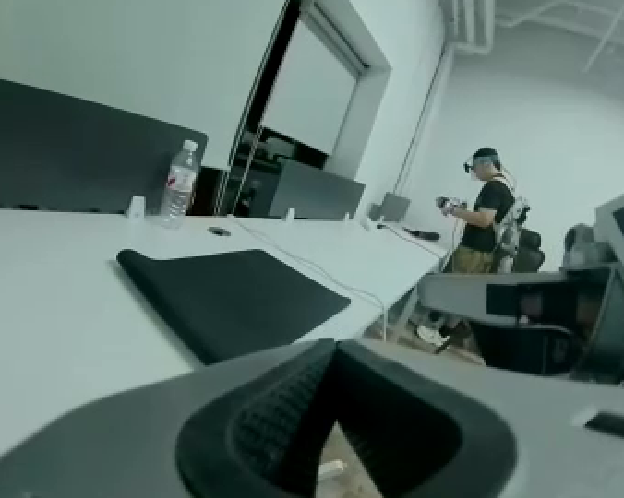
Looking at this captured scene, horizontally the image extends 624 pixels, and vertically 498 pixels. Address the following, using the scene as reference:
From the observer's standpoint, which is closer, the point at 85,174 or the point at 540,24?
the point at 85,174

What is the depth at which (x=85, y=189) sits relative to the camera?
1.734ft

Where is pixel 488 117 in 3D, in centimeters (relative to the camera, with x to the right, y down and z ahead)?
(190.0, -138.8, 244.0)

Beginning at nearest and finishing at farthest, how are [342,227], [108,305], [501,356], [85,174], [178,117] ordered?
1. [501,356]
2. [108,305]
3. [85,174]
4. [178,117]
5. [342,227]

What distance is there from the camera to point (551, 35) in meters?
1.92

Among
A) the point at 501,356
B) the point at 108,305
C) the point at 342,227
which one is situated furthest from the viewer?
the point at 342,227

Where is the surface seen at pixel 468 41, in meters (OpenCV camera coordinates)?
(1.648, -2.182, 2.190)

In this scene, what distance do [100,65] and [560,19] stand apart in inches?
154.54

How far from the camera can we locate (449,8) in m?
1.89

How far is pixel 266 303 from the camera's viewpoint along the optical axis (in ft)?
1.68

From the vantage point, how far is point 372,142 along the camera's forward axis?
1717 mm

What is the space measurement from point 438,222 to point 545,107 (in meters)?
1.76

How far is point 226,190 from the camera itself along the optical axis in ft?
3.87

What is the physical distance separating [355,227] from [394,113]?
1.00 meters

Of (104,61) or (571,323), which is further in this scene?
(104,61)

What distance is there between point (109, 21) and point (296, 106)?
0.94m

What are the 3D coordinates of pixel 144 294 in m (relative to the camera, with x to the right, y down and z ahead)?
(-0.251, 0.073, 0.397)

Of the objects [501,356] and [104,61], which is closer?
[501,356]

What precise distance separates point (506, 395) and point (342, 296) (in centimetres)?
60.3

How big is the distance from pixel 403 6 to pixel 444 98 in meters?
1.59

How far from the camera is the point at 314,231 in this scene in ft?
3.80

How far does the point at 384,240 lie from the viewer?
1457 millimetres

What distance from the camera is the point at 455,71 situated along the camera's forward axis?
8.284 ft
